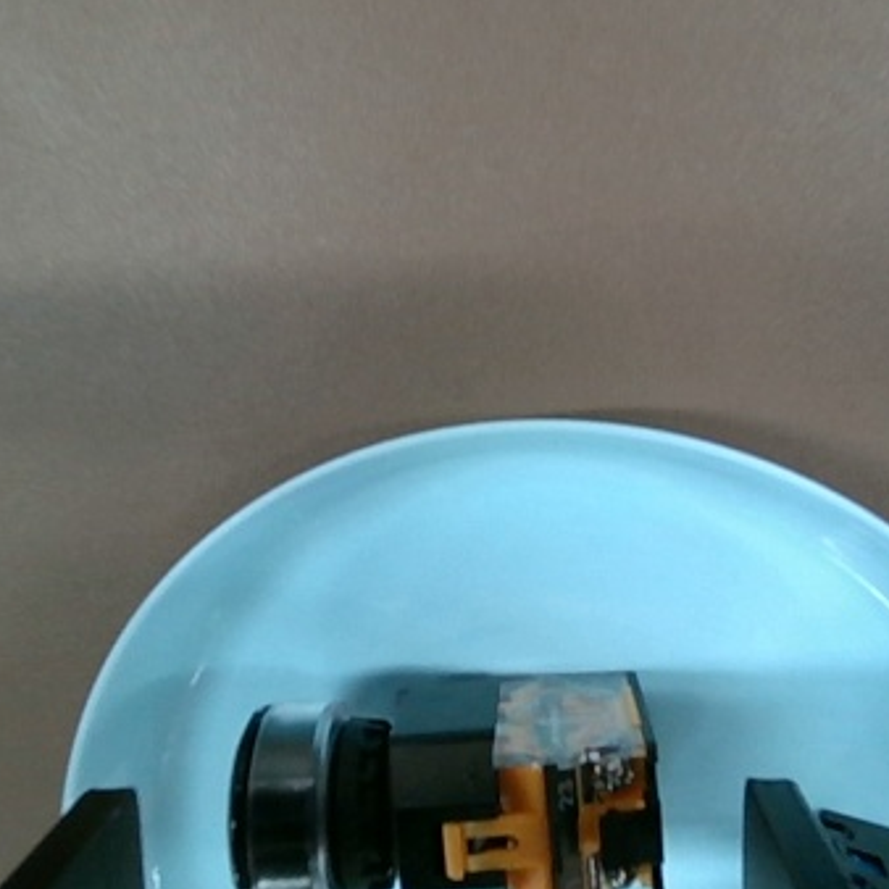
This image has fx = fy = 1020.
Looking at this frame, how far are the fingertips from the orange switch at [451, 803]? Roughly 0.014m
